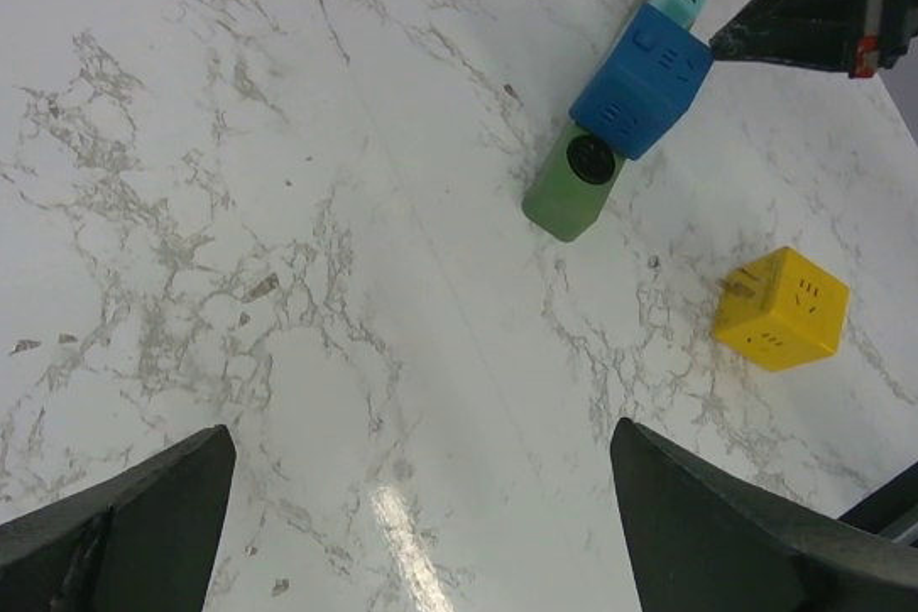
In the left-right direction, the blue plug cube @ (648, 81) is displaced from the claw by 13.7 cm right.
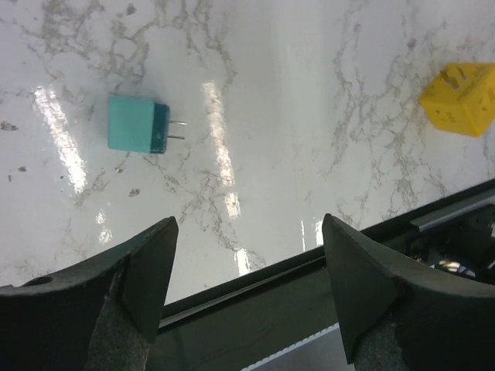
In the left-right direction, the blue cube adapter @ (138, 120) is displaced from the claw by 8.6 cm left.
